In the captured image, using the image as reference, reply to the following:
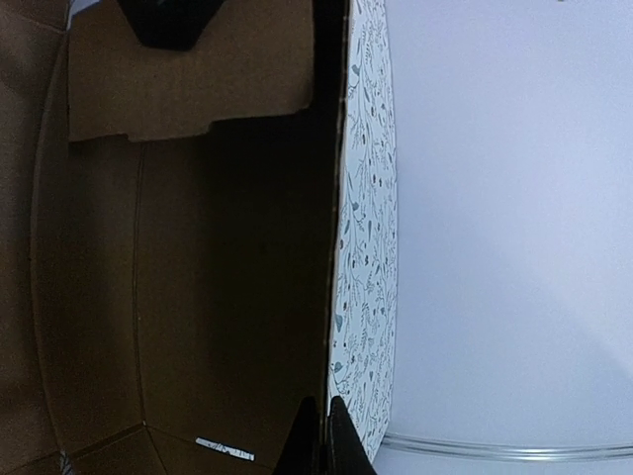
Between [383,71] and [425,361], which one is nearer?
[383,71]

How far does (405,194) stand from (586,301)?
0.47 meters

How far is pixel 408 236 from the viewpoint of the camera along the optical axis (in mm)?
690

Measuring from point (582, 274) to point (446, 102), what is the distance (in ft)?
1.50

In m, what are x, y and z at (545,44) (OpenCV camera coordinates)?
(0.461, -0.387, 0.499)

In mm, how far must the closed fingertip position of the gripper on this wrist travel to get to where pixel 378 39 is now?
625

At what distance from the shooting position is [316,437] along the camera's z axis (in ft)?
0.23

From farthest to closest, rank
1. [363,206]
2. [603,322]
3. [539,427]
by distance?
[539,427]
[603,322]
[363,206]

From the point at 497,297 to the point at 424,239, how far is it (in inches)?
7.94

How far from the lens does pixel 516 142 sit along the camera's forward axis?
0.57 metres

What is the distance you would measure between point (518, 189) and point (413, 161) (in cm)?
22.3

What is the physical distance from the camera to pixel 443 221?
655 mm

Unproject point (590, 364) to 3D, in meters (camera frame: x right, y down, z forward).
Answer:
(0.620, 0.293, 0.552)

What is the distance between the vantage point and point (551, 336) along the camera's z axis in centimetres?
58.9

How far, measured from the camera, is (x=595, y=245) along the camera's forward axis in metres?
0.53

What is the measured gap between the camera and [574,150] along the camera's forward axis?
52.0cm

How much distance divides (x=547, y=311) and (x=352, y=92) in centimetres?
58.8

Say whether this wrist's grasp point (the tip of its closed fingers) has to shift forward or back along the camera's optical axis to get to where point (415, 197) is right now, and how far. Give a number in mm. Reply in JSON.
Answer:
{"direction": "forward", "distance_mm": 577}

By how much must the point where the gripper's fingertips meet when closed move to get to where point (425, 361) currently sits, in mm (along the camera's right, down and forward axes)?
(248, 239, 623)

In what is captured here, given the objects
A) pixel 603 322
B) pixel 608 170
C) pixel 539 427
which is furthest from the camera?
pixel 539 427

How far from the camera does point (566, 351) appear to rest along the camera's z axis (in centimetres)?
57.6

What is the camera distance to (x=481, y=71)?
1.867ft

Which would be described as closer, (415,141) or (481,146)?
(481,146)

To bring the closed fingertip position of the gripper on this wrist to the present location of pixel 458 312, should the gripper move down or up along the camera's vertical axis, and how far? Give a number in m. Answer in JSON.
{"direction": "down", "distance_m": 0.112}

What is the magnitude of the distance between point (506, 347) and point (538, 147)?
0.43 m

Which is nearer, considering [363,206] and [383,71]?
[363,206]

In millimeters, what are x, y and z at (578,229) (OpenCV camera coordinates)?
(524, -13, 540)
